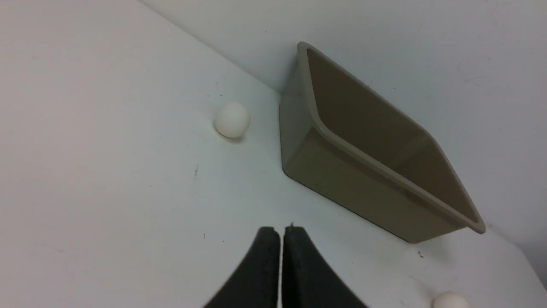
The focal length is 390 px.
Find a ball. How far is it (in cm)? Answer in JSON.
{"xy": [232, 118], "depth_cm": 42.3}
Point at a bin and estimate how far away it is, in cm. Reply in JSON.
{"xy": [360, 153], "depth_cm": 40.4}
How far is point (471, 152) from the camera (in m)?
0.712
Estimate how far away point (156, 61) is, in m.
0.451
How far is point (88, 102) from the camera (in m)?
0.338
